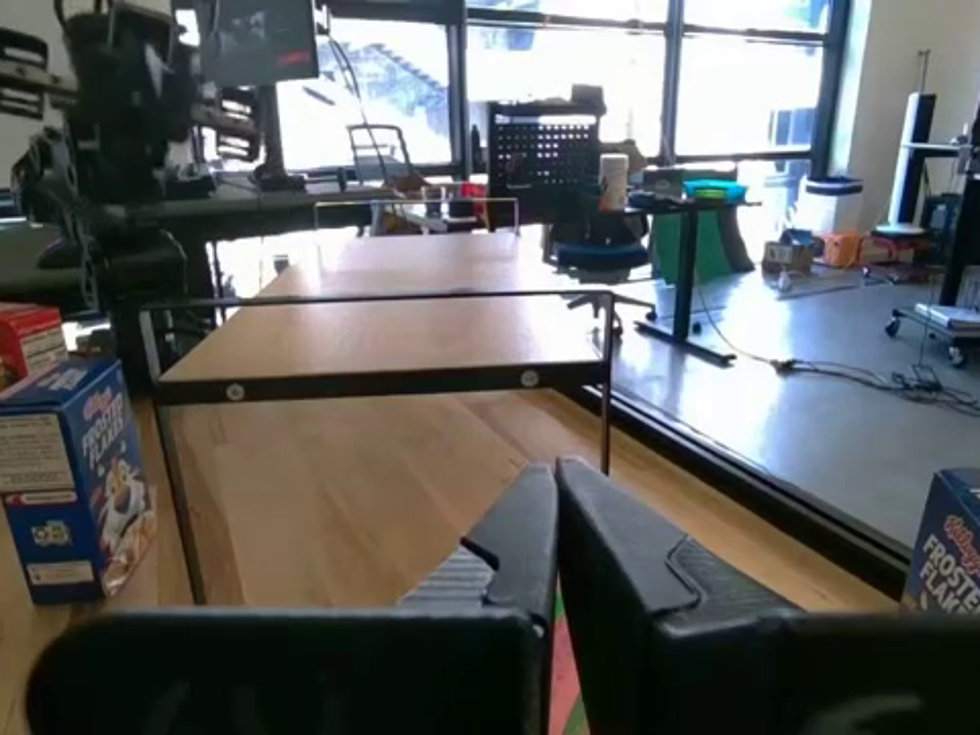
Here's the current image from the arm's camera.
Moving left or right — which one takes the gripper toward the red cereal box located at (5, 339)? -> left
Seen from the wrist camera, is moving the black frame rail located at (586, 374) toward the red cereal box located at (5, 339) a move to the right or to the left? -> left
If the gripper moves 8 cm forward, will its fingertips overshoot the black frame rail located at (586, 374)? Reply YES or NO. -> NO
